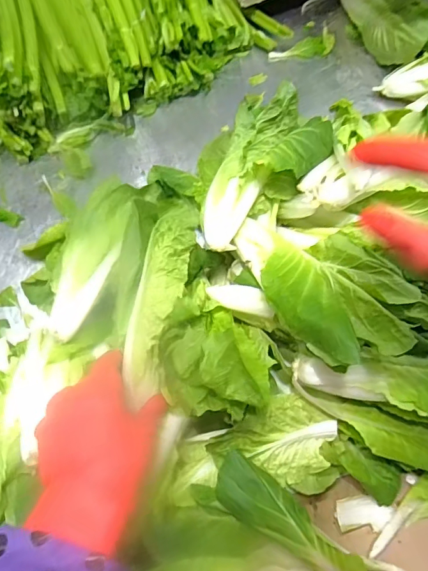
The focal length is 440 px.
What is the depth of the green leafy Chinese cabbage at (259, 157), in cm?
45.1
